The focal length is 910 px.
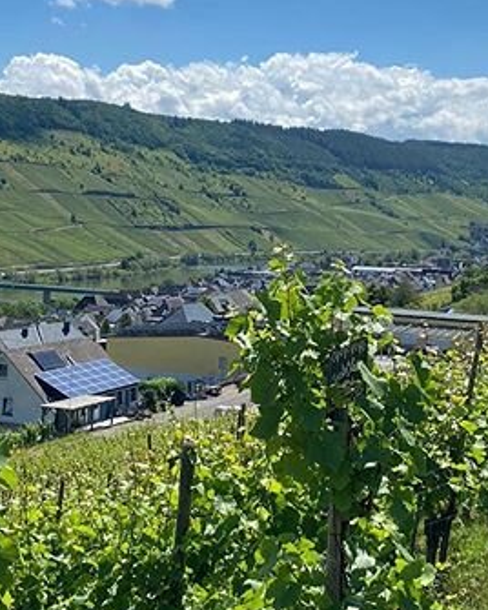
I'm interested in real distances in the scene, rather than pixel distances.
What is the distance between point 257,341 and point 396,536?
1652 mm

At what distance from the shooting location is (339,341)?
557 cm

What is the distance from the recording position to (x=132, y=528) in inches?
365

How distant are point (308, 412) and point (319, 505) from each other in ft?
4.64

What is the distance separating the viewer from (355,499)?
5.64 m

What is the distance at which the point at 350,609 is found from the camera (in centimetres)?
572

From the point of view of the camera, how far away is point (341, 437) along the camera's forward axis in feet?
18.1

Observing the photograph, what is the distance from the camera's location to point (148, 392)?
6941 centimetres

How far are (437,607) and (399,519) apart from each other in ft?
1.94

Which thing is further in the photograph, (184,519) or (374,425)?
(184,519)

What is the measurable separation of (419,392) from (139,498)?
5337 millimetres

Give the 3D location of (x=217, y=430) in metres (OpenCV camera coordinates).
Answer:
(-0.53, 2.50, 18.09)

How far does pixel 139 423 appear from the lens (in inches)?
2064

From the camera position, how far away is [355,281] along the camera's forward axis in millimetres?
5759

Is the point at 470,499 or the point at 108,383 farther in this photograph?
the point at 108,383

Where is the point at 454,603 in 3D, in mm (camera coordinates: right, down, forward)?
(2479, 3537, 10921)

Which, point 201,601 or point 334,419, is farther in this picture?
point 201,601

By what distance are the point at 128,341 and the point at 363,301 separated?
74.1 meters

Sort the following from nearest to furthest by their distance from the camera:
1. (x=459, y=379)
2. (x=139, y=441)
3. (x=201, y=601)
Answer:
(x=201, y=601)
(x=459, y=379)
(x=139, y=441)

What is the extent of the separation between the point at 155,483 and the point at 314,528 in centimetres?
327

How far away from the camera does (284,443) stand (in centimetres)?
569

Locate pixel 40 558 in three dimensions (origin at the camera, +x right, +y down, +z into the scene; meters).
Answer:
(-2.07, 2.58, 9.26)

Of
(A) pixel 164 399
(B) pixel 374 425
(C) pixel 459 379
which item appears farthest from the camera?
(A) pixel 164 399
